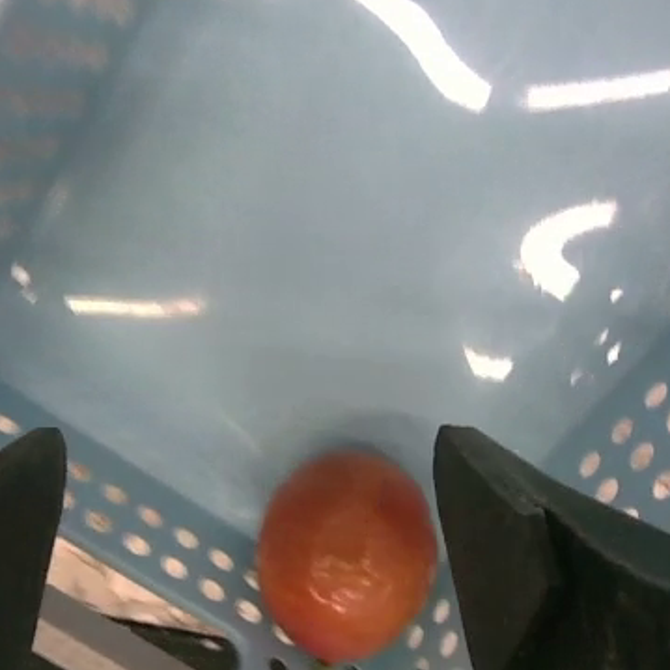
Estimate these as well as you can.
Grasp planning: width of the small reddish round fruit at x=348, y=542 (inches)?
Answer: 2.5 inches
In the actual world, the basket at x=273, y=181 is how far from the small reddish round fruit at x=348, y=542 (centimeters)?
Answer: 11.5 centimeters
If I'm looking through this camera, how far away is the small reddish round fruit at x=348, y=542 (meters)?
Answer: 0.226 meters
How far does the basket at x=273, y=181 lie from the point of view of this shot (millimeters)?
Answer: 233 millimeters
